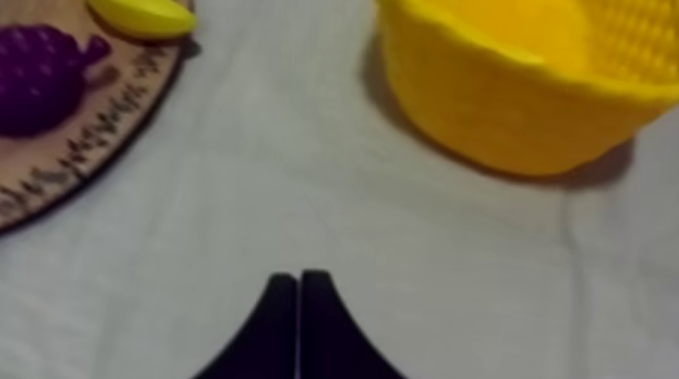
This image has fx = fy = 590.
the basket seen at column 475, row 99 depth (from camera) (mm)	280
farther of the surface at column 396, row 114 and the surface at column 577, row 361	surface at column 396, row 114
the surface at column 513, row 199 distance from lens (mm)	334
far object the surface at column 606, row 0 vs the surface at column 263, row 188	surface at column 606, row 0
